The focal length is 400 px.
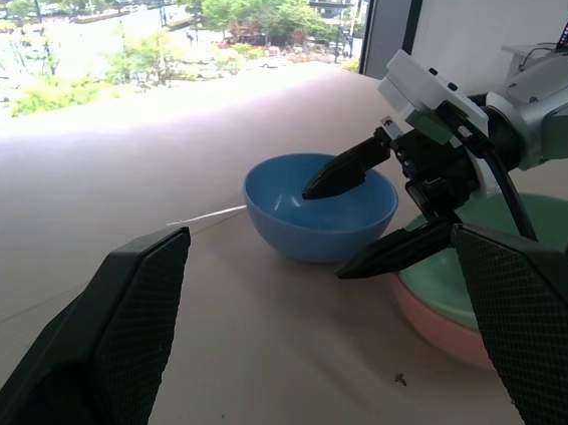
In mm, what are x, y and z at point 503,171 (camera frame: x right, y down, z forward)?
(118, -22, 211)

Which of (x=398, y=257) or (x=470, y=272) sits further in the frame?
(x=398, y=257)

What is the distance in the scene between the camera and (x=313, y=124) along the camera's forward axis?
0.59 m

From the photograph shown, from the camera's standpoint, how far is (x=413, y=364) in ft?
0.83

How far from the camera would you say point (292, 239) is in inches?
11.56

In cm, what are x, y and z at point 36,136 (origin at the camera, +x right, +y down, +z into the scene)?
(-32.1, -9.9, 51.1)

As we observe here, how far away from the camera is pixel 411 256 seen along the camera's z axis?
242mm

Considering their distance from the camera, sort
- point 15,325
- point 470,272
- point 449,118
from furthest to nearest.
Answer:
1. point 15,325
2. point 449,118
3. point 470,272

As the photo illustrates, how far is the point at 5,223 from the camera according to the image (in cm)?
35.8

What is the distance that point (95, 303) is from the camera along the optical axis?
2.58 inches

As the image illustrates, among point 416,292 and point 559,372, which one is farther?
point 416,292

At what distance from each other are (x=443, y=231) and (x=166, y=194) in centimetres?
27.9

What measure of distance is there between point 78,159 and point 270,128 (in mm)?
252

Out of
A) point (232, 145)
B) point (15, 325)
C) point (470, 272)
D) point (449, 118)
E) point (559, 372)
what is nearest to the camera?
point (559, 372)

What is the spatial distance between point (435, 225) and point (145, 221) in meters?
0.26

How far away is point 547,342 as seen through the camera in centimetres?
6.7

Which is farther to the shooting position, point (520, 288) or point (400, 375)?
point (400, 375)

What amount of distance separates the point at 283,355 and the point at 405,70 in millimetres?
188

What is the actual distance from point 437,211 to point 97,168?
37.0cm

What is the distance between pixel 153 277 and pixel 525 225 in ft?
0.65

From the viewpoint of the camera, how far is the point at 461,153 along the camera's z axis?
0.23 metres

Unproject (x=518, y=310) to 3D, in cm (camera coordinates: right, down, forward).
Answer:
(4.5, 1.9, 7.5)

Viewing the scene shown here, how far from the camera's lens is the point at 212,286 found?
1.000 feet
